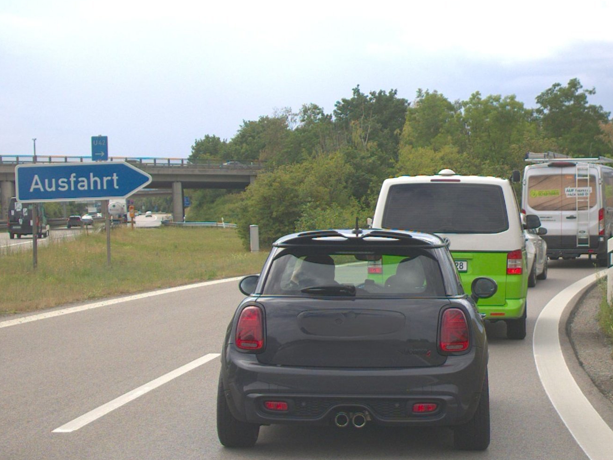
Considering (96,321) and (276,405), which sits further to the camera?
(96,321)

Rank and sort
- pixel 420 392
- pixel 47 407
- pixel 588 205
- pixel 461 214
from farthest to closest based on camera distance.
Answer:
1. pixel 588 205
2. pixel 461 214
3. pixel 47 407
4. pixel 420 392

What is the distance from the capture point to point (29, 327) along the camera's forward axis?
20194 millimetres

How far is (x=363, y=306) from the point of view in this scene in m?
9.78

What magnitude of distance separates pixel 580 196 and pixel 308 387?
92.0 ft

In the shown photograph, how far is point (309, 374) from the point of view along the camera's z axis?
32.1ft

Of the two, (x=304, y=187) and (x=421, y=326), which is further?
(x=304, y=187)

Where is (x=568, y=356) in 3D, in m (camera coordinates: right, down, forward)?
(2.78, 1.33, 16.85)

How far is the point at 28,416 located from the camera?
12.0 metres

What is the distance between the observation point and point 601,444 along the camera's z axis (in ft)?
34.8

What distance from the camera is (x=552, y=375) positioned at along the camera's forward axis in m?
14.9

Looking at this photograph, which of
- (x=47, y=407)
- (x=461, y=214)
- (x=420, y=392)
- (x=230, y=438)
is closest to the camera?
(x=420, y=392)

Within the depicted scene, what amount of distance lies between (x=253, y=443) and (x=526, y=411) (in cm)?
302

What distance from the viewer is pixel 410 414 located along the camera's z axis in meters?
9.70

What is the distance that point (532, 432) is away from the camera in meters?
11.1

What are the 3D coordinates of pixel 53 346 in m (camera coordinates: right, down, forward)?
(-2.80, 1.28, 17.75)

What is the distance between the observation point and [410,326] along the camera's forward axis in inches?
382

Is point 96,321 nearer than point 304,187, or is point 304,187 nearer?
point 96,321

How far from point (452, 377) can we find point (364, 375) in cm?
54

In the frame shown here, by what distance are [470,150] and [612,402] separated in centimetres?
6482

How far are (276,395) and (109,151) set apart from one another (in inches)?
1264

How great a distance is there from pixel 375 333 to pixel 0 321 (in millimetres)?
12304

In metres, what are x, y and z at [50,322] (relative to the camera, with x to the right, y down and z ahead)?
(-3.36, 1.21, 21.09)
